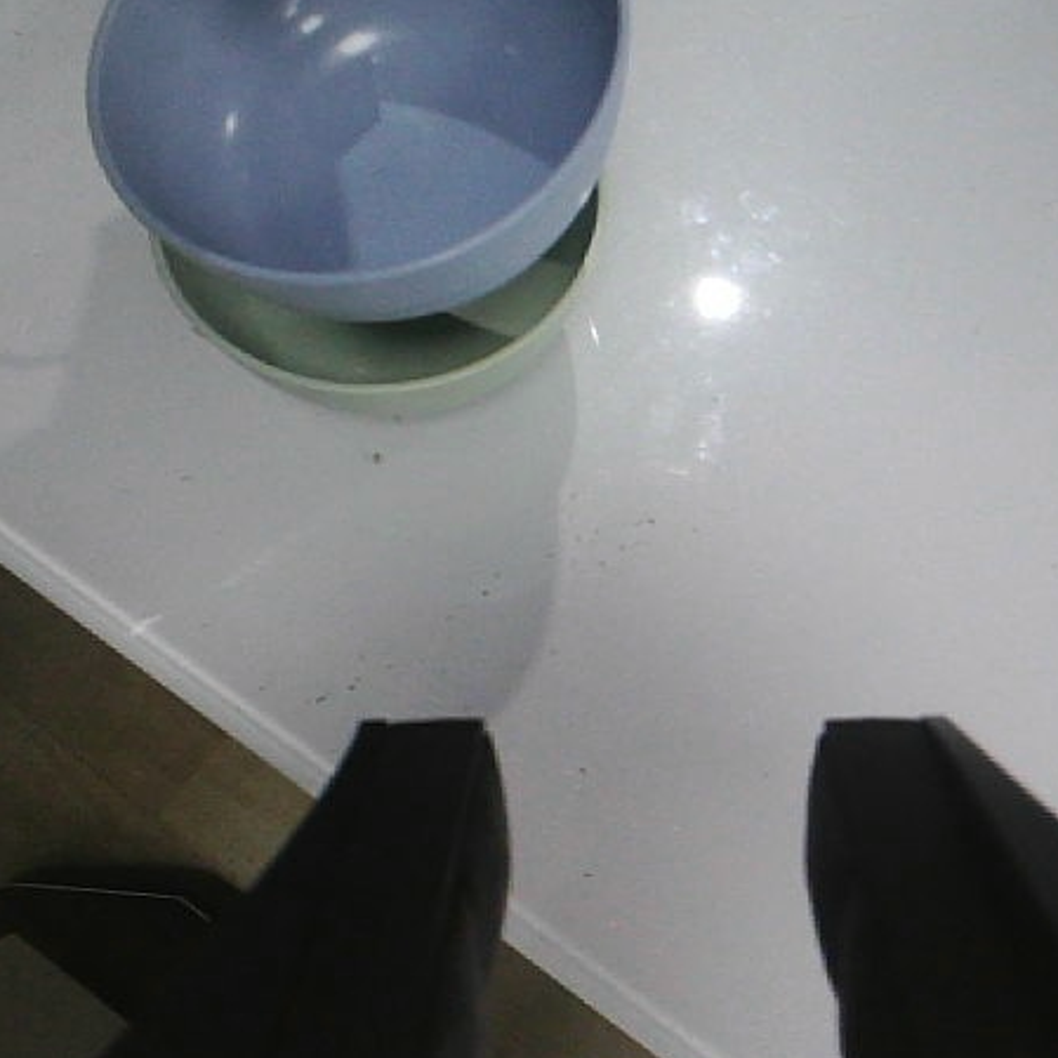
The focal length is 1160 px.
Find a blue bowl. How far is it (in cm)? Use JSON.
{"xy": [361, 135], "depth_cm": 38.8}
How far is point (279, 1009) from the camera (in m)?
0.077
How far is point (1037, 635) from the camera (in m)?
0.367
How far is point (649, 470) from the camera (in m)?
0.382
